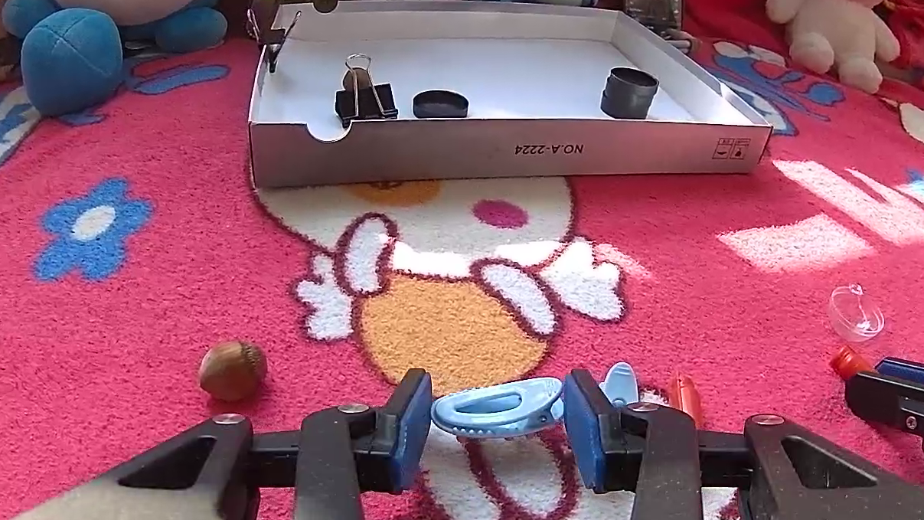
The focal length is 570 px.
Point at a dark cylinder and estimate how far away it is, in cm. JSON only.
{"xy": [629, 92], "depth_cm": 36.1}
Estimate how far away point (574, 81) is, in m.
0.415
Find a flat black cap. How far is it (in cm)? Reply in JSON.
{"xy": [440, 105], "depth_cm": 33.8}
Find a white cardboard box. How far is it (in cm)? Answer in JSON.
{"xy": [505, 149], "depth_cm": 28.4}
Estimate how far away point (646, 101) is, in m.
0.366
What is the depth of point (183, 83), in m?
0.346
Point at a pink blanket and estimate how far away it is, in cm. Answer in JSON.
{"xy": [122, 314], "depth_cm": 18.8}
